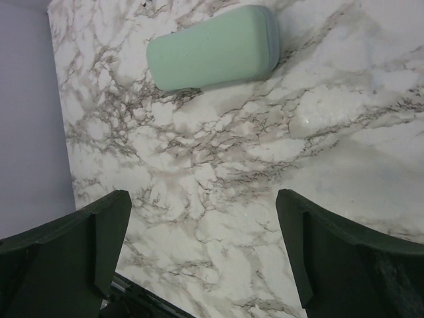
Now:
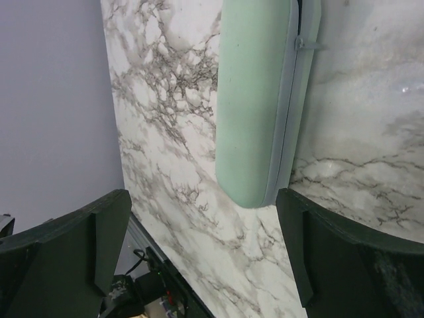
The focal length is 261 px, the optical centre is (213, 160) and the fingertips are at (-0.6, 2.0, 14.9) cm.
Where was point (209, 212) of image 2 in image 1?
[161, 201]
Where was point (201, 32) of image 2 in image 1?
[141, 68]
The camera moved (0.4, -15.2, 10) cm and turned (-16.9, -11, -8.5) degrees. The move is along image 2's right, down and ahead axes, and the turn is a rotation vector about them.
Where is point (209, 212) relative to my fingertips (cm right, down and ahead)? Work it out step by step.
Same point in image 1: (161, 201)
Lens distortion: small
With the camera's turn undone = (161, 201) rotated by (16.9, 11, 8.5) degrees = (212, 119)
Disparity in y = 119 - 212 = -93 px
Pixels from centre = 119 - 160 = -41 px
Depth = (focal length * move down - pixels from centre * move ahead) / disparity = (261 * (-15.2) - (-41) * 10) / (-93) = (-3967.2 - (-410)) / (-93) = -3557.2 / (-93) = 38.2 cm
Right of the camera = (x - centre x) * depth / focal length = (209 - 213) * 38.2 / 261 = -0.6 cm
Down from the camera = (y - centre y) * depth / focal length = (212 - 160) * 38.2 / 261 = 7.6 cm
From the fingertips = (right, down, depth) - fingertips = (-0.6, 7.6, 38.2) - (-0.6, 2.0, 14.9) = (0.0, 5.6, 23.3) cm
Is that point where the fingertips would close? no
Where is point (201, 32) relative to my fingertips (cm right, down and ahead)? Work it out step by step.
Same point in image 1: (141, 68)
Lens distortion: small
With the camera's turn undone = (141, 68) rotated by (16.9, 11, 8.5) degrees = (208, -35)
Disparity in y = -35 - 32 = -67 px
Pixels from centre = -35 - 160 = -195 px
Depth = (focal length * move down - pixels from centre * move ahead) / disparity = (261 * (-15.2) - (-195) * 10) / (-67) = (-3967.2 - (-1950)) / (-67) = -2017.2 / (-67) = 30.1 cm
Right of the camera ~ -1.5 cm
Down from the camera ~ -14.9 cm
From the fingertips = (right, down, depth) - fingertips = (-1.5, -14.9, 30.1) - (-0.6, 2.0, 14.9) = (-0.9, -16.9, 15.2) cm
Is that point where the fingertips would close? no
